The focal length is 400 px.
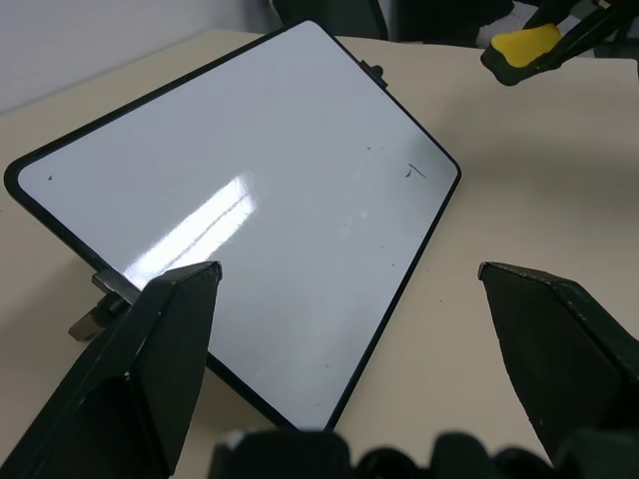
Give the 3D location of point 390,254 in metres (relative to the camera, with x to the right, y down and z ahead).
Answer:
(0.050, 0.008, 0.275)

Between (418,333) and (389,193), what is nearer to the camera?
(418,333)

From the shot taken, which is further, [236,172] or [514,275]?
[236,172]

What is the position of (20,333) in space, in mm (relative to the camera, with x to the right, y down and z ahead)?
(-213, 65, 273)

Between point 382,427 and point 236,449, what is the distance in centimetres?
18.3

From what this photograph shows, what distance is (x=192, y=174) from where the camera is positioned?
0.219m

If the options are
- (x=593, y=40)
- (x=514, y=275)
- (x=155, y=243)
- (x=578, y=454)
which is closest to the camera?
(x=578, y=454)

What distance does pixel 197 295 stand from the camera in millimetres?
84

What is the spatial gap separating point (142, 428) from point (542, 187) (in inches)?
14.87

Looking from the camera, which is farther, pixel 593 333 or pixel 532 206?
pixel 532 206

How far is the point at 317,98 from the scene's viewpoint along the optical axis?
301 millimetres

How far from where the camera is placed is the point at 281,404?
19.4 cm

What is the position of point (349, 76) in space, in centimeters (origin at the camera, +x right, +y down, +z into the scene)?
(2.6, -14.6, 33.7)

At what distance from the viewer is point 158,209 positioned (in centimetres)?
20.1

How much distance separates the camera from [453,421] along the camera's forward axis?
20.9 cm

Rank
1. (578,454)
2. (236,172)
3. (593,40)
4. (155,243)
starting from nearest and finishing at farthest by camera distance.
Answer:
(578,454), (155,243), (236,172), (593,40)

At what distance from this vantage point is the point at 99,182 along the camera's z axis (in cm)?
18.9

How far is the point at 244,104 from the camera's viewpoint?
0.260 m

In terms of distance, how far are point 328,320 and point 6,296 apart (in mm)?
259

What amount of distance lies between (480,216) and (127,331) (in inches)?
12.39

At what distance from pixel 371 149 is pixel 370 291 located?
122 mm

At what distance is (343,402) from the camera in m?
0.213

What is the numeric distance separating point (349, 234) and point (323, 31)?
7.89 inches
